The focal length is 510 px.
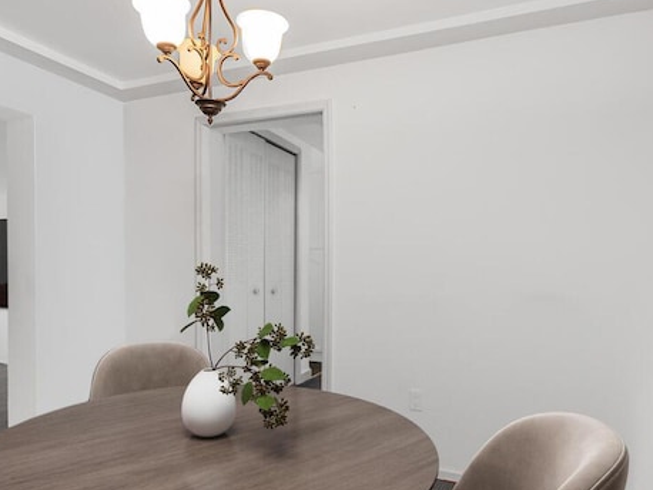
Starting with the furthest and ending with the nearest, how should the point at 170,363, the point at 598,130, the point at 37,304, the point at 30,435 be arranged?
the point at 37,304, the point at 598,130, the point at 170,363, the point at 30,435

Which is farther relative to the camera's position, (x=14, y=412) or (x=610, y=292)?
(x=14, y=412)

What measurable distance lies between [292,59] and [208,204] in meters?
1.12

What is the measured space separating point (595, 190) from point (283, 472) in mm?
2180

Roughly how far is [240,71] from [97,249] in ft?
5.21

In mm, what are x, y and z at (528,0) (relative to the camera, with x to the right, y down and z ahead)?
(958, -1163, 2558)

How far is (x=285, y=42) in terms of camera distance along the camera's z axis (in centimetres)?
295

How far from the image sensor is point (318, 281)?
19.1ft

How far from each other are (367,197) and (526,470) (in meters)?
2.04

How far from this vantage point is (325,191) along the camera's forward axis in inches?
124

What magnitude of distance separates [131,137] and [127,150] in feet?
0.33

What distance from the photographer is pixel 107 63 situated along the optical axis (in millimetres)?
3254

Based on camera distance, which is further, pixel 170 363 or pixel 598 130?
pixel 598 130

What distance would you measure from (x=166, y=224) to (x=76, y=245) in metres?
0.61

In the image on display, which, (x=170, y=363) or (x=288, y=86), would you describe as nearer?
(x=170, y=363)

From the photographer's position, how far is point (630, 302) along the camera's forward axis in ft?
8.30

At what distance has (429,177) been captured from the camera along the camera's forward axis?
2913 mm

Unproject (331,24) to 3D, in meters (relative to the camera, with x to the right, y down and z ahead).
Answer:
(0.02, -1.16, 2.77)

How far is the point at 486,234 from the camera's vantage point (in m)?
2.79

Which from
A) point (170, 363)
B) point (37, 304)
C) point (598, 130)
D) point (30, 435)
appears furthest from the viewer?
point (37, 304)

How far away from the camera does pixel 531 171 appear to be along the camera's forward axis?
2.72 m

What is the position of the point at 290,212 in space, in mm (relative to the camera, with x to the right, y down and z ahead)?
(-352, -302, 4924)

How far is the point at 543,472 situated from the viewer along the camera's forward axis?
1137mm
